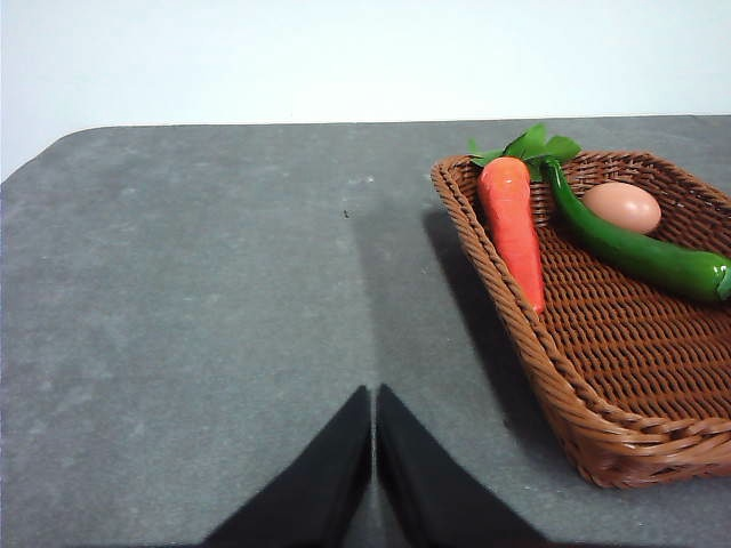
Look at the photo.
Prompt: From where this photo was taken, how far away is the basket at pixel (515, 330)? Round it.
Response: 24 centimeters or so.

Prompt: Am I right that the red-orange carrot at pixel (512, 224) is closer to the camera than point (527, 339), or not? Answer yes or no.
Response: no

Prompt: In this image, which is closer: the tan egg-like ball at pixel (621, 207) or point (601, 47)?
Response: The tan egg-like ball at pixel (621, 207), it seems.

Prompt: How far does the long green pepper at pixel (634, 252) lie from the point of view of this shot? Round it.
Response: It's 36 centimeters away.

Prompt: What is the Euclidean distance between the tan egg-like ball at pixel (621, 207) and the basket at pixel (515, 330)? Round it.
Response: The distance is about 21 centimeters.

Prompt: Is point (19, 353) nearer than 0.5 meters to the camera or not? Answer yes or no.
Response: yes

